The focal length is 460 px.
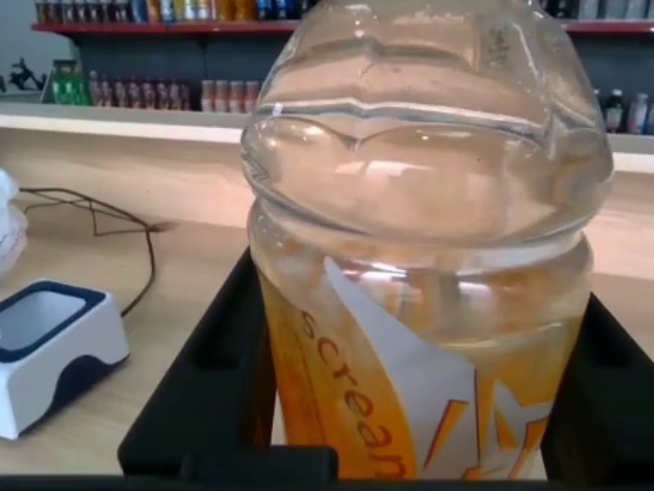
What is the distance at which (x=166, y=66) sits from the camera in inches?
84.52

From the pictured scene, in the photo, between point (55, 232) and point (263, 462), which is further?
point (55, 232)

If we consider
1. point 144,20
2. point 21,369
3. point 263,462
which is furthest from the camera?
point 144,20

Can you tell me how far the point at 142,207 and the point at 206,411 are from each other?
770 mm

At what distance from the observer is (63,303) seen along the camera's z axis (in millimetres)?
393

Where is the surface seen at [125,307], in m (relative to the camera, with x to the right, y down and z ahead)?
(-0.215, 0.067, 0.513)

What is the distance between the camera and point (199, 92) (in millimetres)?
2124

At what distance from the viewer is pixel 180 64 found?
2.126m

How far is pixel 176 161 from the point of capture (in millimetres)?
726

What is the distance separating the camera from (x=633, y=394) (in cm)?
7.2

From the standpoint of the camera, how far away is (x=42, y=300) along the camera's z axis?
0.397 metres

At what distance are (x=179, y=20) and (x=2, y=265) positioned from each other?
1664 millimetres

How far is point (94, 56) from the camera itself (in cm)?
222.0

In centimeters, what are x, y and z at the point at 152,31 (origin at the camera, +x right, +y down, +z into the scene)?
(-70.6, -87.2, 193.2)

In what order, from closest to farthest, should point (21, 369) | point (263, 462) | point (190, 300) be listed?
point (263, 462), point (21, 369), point (190, 300)

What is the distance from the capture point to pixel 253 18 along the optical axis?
189.1cm

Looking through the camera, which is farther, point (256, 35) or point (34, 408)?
point (256, 35)

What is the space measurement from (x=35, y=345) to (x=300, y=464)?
34.8 cm

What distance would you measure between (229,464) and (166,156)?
2.380 feet

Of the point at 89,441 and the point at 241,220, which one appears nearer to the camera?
the point at 89,441

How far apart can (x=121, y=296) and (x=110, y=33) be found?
1904mm

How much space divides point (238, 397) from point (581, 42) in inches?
76.44

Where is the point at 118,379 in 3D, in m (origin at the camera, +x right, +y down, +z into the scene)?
(-0.175, 0.113, 0.403)
